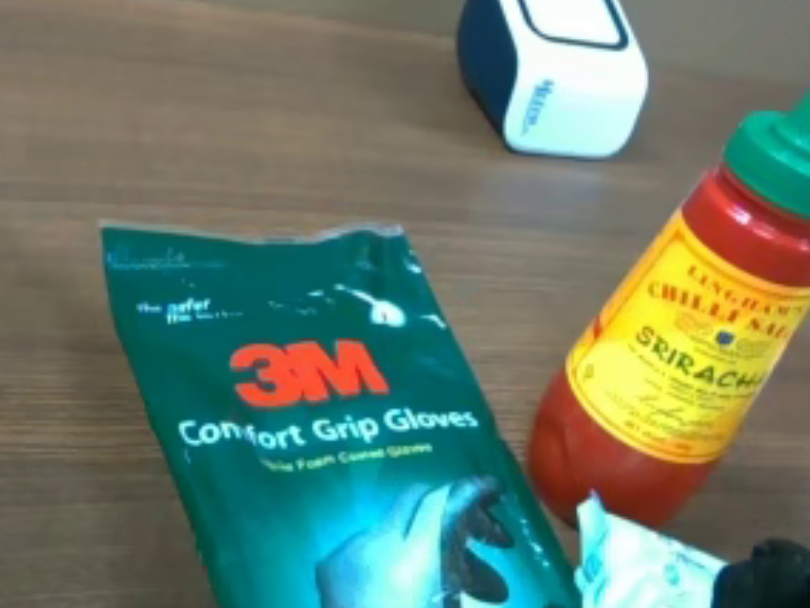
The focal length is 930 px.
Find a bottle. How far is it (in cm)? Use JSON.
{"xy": [675, 356], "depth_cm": 29.5}
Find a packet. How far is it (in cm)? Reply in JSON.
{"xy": [376, 544], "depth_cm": 28.2}
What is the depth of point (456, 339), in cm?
40.2
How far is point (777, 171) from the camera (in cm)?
25.9
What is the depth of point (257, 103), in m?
0.523
